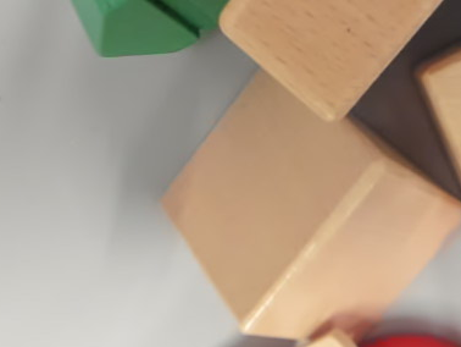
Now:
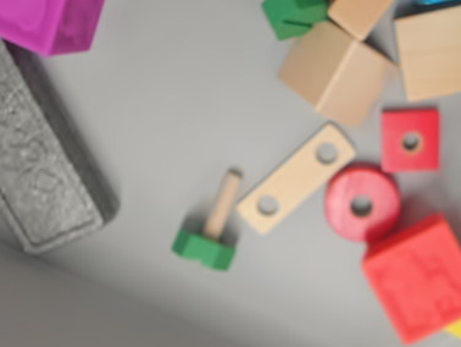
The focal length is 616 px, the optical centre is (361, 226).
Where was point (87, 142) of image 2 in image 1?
out of view
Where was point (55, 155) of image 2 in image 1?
out of view
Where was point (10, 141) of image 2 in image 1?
out of view
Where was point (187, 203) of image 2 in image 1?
out of view
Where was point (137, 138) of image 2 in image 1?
out of view
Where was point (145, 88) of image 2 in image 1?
out of view
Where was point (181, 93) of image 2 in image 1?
out of view
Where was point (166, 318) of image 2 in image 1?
out of view
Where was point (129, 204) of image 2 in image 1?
out of view
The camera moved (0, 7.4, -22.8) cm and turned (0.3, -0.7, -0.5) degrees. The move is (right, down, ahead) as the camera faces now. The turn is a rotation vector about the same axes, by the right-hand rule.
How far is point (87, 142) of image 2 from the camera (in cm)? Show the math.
Same point in image 1: out of view, so can't triangulate
Depth by eye ≈ 37.7 cm
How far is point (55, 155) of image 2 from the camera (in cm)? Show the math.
Same point in image 1: out of view, so can't triangulate
Depth by eye ≈ 35.2 cm
